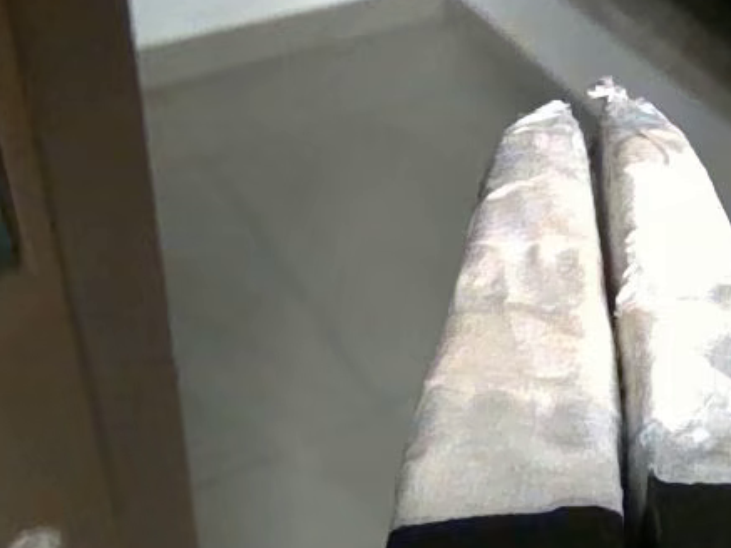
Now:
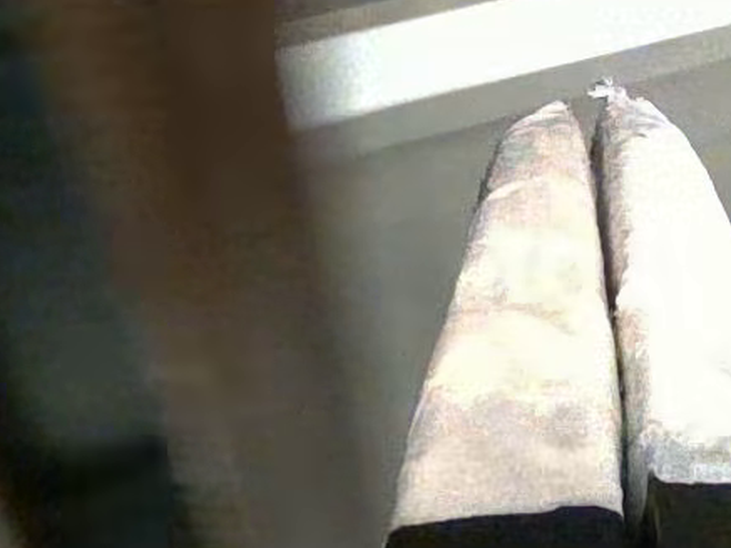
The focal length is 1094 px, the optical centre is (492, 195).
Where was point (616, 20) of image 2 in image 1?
out of view
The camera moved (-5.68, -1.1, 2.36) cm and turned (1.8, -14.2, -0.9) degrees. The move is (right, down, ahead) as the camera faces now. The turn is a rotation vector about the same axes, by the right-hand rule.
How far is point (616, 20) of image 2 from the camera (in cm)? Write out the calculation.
In image 1: out of view, so can't triangulate
Estimated depth: about 209.8 cm
